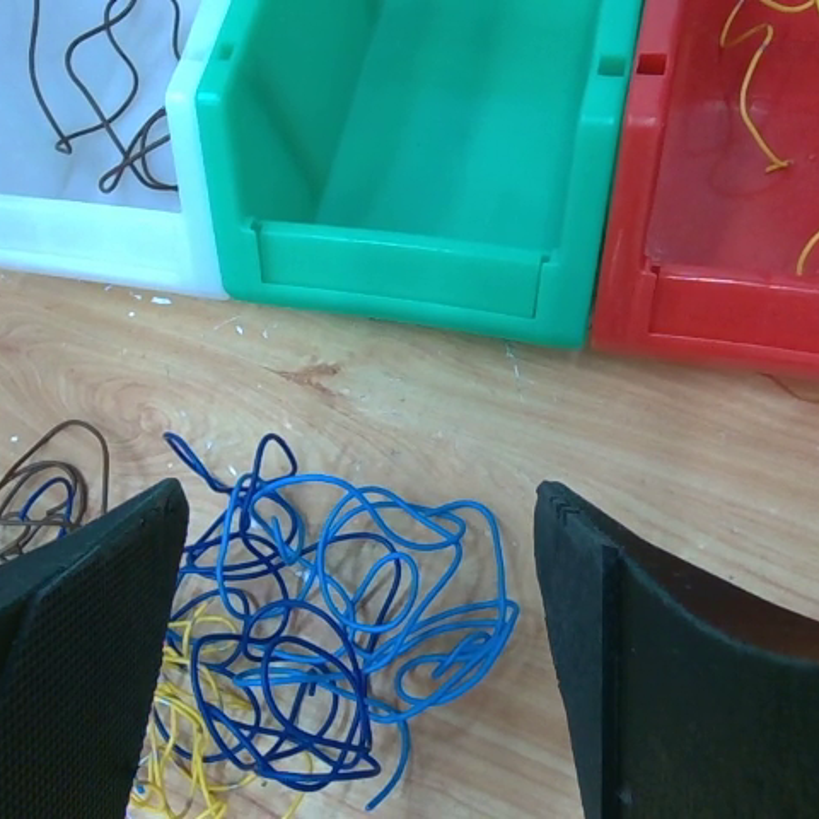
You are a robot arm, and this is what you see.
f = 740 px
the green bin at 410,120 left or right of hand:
right
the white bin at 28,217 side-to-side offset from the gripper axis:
left: 13 cm
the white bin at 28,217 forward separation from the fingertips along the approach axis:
14 cm
